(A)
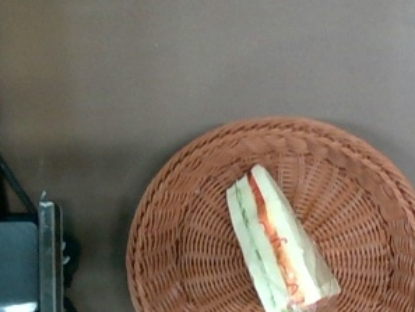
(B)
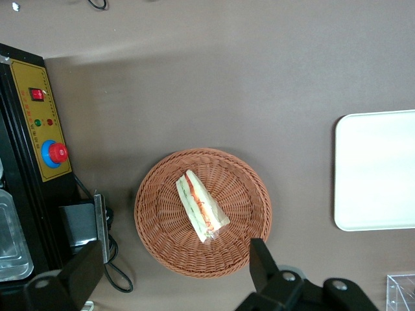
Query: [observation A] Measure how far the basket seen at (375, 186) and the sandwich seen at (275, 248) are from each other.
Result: Around 4.5 in.
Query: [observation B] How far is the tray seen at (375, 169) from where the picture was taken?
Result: Around 21.6 in.
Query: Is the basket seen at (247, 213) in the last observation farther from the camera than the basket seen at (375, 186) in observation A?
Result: Yes.
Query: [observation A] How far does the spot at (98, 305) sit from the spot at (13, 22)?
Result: Around 12.0 in.
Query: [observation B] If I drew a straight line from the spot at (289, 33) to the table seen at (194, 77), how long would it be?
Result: Around 8.3 in.
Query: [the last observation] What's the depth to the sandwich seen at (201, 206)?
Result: Around 19.2 in.
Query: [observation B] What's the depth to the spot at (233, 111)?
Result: Around 21.3 in.
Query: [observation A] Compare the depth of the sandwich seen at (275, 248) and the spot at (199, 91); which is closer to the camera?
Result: The sandwich seen at (275, 248).
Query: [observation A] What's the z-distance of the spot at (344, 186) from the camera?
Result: Around 20.3 in.
